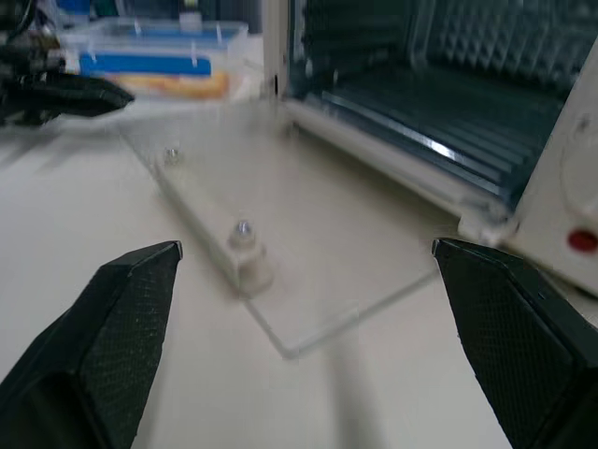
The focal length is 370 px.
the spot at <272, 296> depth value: 20.2 cm
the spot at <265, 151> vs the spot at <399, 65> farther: the spot at <399, 65>
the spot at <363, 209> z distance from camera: 26.6 cm
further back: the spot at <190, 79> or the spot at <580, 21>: the spot at <190, 79>
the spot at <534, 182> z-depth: 19.3 cm
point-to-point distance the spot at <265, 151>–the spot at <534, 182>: 22.6 cm
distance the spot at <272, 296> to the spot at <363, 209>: 10.2 cm
